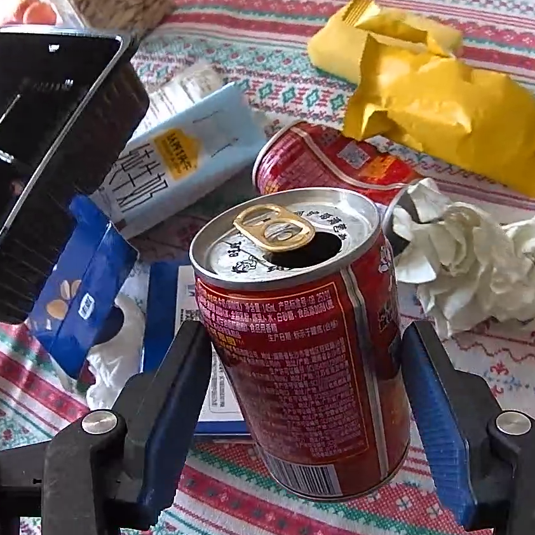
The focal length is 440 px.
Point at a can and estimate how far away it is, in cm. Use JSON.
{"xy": [294, 289], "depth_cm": 8.7}
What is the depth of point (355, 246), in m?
0.10
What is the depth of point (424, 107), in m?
0.21
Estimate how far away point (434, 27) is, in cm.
22.7
